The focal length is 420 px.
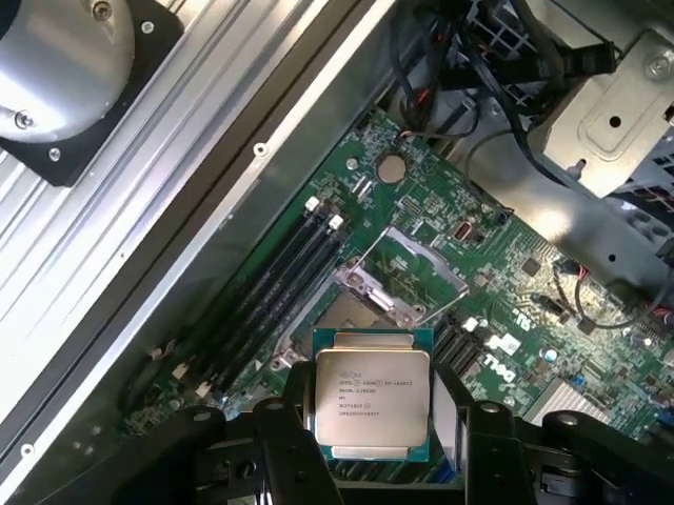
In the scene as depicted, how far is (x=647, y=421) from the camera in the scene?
0.966 ft

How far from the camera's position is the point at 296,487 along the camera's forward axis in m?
0.07

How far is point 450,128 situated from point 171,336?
250 mm

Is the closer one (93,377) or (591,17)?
(93,377)

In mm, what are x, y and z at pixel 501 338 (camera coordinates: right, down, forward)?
(118, 58, 295)

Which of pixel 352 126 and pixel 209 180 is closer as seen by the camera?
pixel 209 180

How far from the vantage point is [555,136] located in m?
0.21

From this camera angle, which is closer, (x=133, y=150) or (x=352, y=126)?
(x=352, y=126)

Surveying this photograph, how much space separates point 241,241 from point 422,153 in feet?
0.46

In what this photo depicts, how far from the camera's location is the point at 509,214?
0.28 meters

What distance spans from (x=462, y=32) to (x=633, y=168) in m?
0.12

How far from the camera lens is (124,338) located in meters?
0.14

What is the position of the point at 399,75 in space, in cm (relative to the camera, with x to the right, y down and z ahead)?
(3.5, -10.2, 23.1)

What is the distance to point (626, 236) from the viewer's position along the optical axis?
1.001 feet

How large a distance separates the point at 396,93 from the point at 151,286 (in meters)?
0.24

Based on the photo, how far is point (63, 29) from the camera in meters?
0.25

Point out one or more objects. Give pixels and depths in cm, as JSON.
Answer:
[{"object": "cpu cover", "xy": [432, 256], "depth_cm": 29.5}]

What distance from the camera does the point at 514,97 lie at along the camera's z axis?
0.925ft
